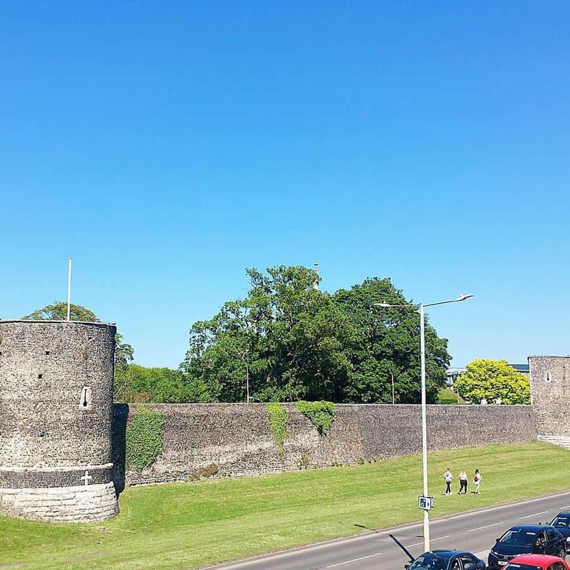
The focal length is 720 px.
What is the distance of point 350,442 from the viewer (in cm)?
6051

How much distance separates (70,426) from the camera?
3732cm

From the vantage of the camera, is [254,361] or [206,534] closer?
[206,534]

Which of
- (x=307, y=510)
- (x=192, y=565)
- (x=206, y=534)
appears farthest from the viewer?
(x=307, y=510)

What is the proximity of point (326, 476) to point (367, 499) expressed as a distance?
742 centimetres

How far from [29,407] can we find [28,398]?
473 mm

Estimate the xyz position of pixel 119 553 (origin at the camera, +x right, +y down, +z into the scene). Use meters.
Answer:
(-7.15, 11.62, 31.02)

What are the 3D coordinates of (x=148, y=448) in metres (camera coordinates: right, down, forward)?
(-8.62, 10.34, 45.47)

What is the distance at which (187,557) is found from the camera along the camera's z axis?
30.0 m

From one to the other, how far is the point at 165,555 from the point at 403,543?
10813 millimetres

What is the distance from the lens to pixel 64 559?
2970 cm

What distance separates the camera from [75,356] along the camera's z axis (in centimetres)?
3806

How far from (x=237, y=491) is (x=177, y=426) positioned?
5757mm

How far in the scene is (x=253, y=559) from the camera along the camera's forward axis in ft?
98.5

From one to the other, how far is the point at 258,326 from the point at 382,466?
19315 mm

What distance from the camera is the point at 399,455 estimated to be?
214ft

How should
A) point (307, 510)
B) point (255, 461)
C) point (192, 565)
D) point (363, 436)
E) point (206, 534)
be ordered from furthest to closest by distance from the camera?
1. point (363, 436)
2. point (255, 461)
3. point (307, 510)
4. point (206, 534)
5. point (192, 565)

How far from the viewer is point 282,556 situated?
3063 centimetres

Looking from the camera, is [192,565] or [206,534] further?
[206,534]

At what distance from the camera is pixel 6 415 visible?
3681 cm

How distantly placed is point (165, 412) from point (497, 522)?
2132 centimetres

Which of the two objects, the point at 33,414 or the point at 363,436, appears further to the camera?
the point at 363,436

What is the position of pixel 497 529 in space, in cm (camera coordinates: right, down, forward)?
(1053, 1213, 3596)
